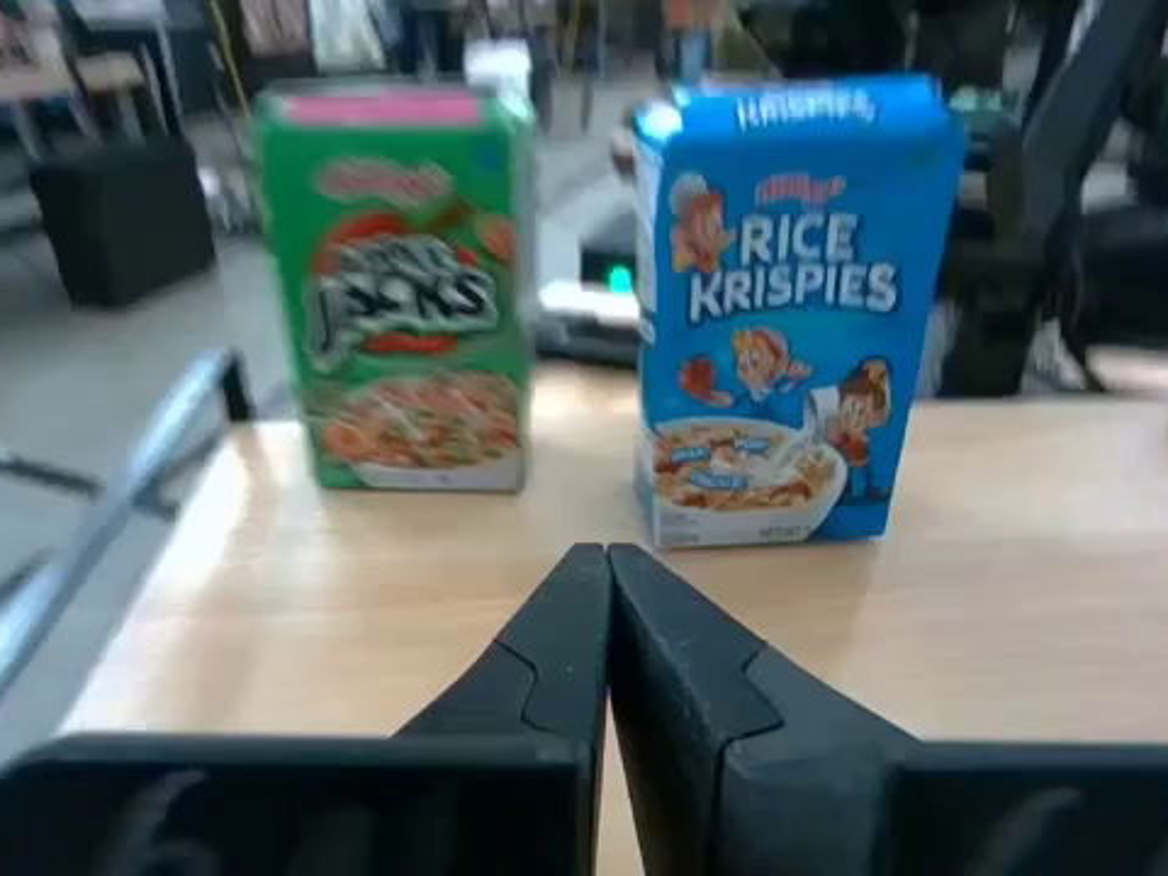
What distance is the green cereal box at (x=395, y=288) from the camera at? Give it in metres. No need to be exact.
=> ~0.24 metres
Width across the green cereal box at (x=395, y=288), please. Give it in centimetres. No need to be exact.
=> ~7 centimetres
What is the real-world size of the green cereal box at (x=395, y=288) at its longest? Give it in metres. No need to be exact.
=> ~0.13 metres
